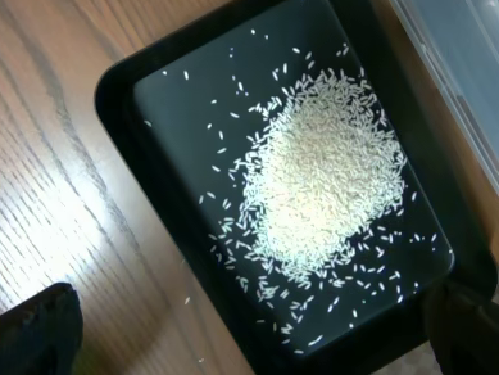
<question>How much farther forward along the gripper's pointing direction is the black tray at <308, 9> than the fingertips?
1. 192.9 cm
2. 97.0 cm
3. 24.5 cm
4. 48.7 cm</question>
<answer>3. 24.5 cm</answer>
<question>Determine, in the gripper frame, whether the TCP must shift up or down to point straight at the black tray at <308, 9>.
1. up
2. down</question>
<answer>1. up</answer>
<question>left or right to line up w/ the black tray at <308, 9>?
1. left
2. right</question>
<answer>2. right</answer>
